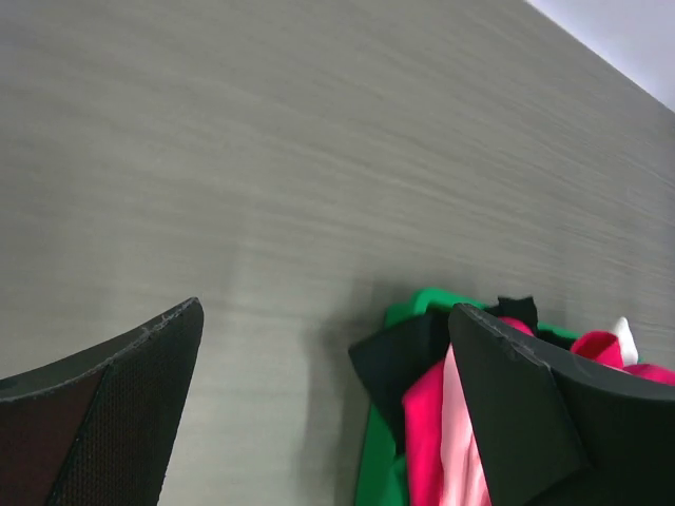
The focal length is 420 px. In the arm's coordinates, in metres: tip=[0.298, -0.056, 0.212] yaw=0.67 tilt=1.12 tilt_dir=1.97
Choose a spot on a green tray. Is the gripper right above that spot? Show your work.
Green tray: at (380, 464)
Going straight down, the gripper lands at: (207, 316)
Offset right in the picture ≈ 0.137 m
Offset up in the picture ≈ -0.120 m
Picture right, in the arm's axes = (cos(yaw), sin(yaw)) = (cos(0.67), sin(0.67)) = (0.784, 0.621)
Picture up, in the arm's axes = (-sin(yaw), cos(yaw)) = (-0.621, 0.784)
Move = offset right · picture right + offset up · picture up = 0.137 · (0.784, 0.621) + (-0.120) · (-0.621, 0.784) = (0.182, -0.009) m
Goal = tip + move = (0.298, -0.056) + (0.182, -0.009) = (0.480, -0.065) m
Distance to move = √(0.182² + (-0.009)²) = 0.182 m
Lined up (within 0.02 m)? 0.182 ≥ 0.02, so no
